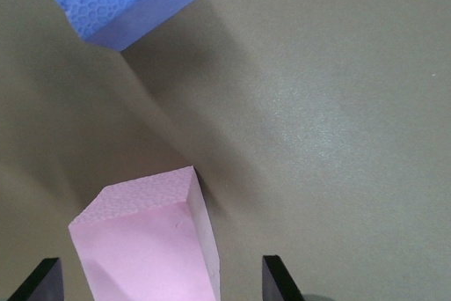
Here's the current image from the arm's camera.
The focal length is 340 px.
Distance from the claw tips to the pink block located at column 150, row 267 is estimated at one centimetre.
